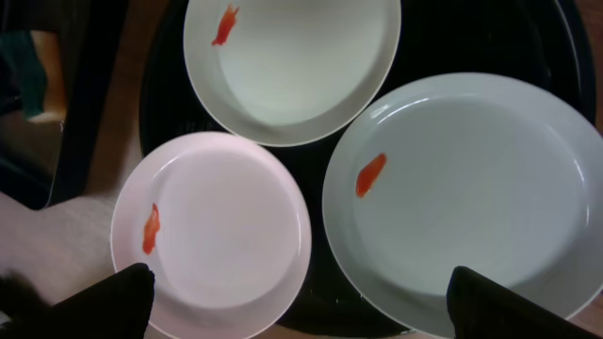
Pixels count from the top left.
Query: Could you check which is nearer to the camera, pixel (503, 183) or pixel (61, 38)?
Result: pixel (503, 183)
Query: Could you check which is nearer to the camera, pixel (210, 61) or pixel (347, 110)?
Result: pixel (347, 110)
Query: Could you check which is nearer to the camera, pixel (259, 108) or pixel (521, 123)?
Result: pixel (521, 123)
